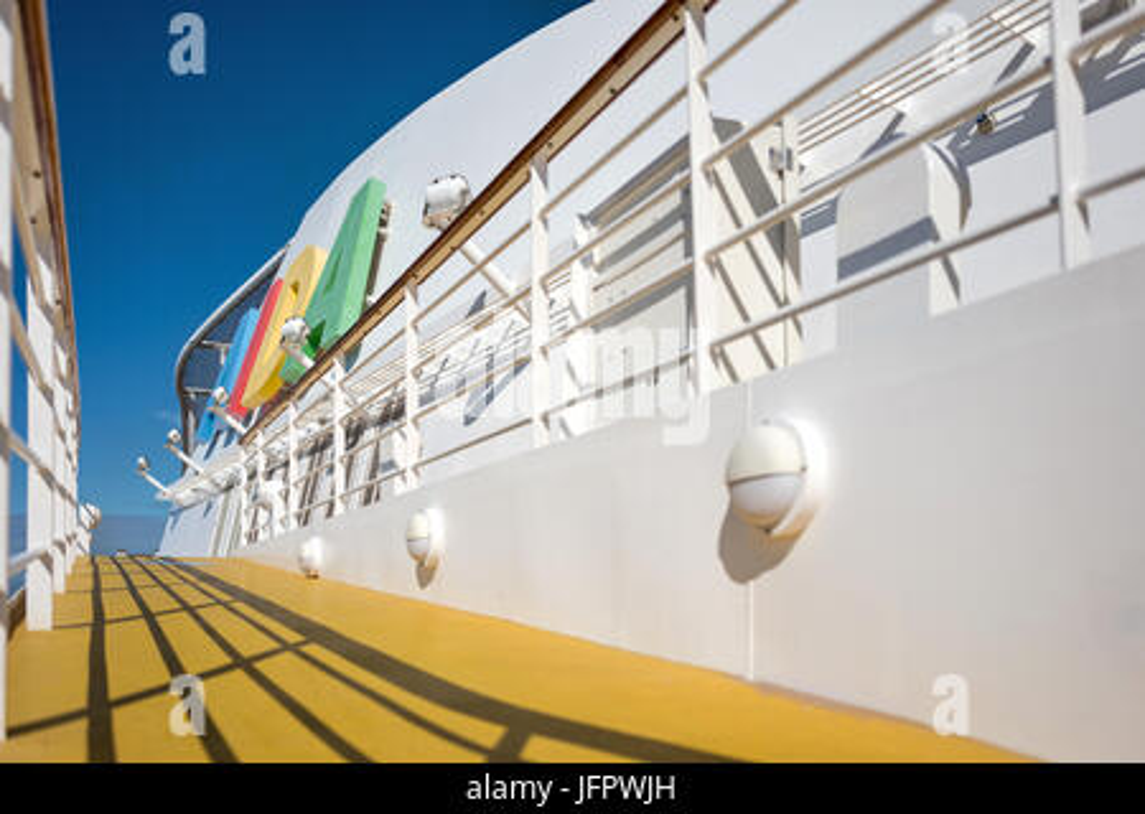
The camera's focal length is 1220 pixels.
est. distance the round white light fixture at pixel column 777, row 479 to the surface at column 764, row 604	29 cm
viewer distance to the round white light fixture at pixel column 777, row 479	255 cm
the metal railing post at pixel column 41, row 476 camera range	342 cm
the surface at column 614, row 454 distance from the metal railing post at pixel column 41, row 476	163 cm
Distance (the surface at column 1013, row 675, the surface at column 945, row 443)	45 cm
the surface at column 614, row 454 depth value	312 cm
